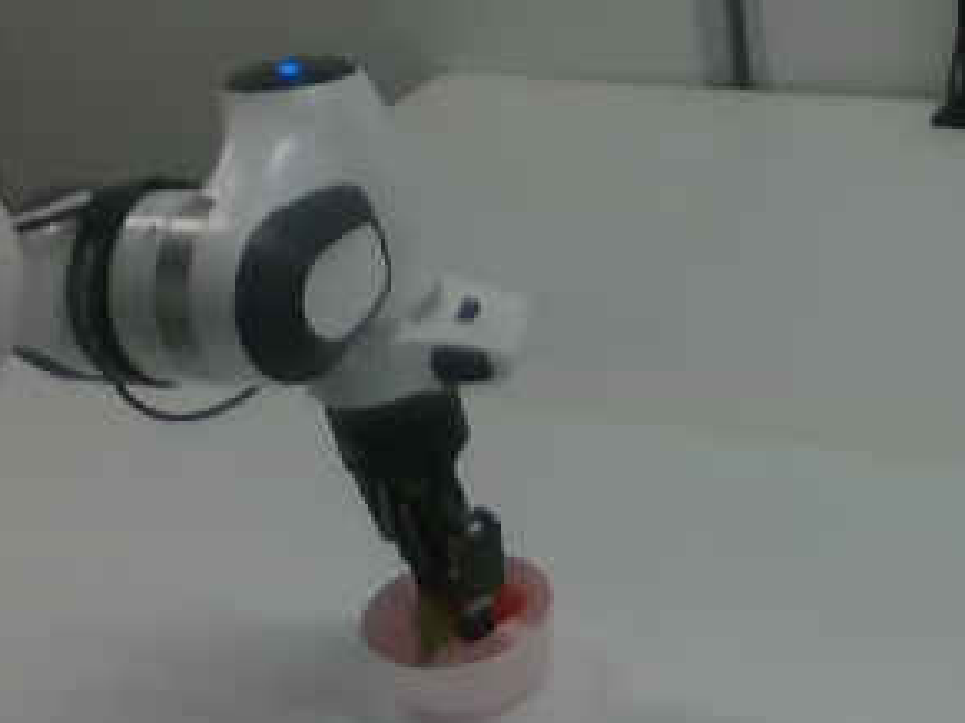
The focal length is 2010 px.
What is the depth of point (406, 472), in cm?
111.2
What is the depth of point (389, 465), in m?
1.110
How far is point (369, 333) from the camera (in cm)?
105.6
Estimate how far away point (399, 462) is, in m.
1.108
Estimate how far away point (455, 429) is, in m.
1.123
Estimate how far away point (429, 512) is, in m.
1.132
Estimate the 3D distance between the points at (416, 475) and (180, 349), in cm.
18.2
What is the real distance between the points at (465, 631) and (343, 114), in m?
0.328
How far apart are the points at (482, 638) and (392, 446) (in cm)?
14.7
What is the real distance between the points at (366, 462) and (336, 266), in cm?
16.3
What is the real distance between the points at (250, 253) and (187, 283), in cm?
3.5
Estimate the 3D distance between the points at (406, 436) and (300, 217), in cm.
17.0
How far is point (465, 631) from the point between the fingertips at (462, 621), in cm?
3.1
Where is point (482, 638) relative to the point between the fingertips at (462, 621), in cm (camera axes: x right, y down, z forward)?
1.5, 0.9, -2.8
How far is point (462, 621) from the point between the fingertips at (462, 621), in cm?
3.5
